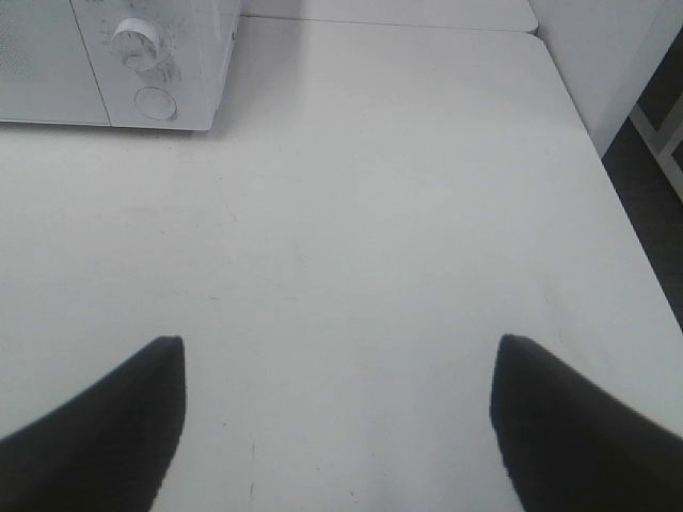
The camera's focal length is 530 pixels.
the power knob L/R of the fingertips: left
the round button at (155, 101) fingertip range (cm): 43
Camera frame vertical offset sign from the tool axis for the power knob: up
